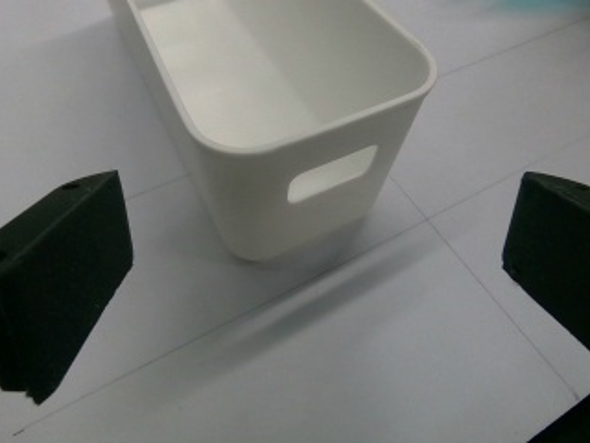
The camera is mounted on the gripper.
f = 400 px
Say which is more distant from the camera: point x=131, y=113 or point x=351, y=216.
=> point x=131, y=113
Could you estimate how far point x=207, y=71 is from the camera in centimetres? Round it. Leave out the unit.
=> 29
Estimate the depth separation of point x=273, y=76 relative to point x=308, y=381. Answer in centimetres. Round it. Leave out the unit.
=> 10
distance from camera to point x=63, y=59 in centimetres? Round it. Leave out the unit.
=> 29
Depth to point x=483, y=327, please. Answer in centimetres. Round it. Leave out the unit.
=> 20
